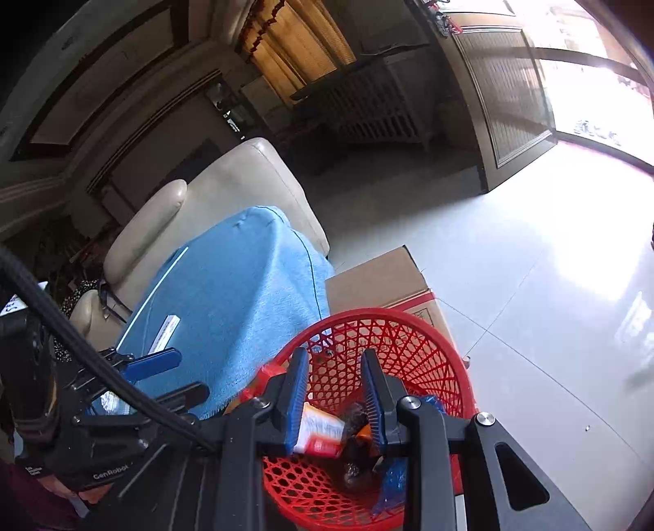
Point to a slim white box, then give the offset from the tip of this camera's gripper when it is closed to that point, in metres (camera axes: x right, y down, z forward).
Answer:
(166, 331), offset (-0.319, 0.048, 0.274)

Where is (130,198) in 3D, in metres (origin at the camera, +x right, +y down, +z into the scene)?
(-3.832, -1.698, 3.431)

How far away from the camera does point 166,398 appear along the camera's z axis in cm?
13.0

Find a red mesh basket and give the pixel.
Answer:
(409, 339)

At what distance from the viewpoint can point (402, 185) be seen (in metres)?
1.547

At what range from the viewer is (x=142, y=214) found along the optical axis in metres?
0.741

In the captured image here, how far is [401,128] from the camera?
1.520m

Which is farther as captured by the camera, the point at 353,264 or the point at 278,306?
the point at 353,264

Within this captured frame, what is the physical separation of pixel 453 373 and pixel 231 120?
5.204 meters

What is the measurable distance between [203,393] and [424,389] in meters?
0.276

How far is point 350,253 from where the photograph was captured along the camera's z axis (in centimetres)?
134.7

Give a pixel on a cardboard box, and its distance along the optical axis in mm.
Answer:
(380, 278), 484 mm

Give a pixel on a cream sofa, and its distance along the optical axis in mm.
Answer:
(229, 192), 850 mm

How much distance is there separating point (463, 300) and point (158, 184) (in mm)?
5071

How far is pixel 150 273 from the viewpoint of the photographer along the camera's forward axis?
842 mm

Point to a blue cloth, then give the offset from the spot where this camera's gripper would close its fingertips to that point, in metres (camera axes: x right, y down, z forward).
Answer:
[237,278], offset (-0.157, -0.052, 0.270)

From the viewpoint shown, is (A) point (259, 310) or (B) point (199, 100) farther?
(B) point (199, 100)

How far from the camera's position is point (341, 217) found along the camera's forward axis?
1.655 metres

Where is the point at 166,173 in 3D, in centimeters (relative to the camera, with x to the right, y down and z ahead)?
(-307.9, -213.2, 361.2)

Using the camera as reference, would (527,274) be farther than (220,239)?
Yes

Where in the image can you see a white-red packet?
(323, 433)

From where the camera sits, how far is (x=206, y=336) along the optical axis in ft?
1.097

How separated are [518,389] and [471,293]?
39.7 centimetres
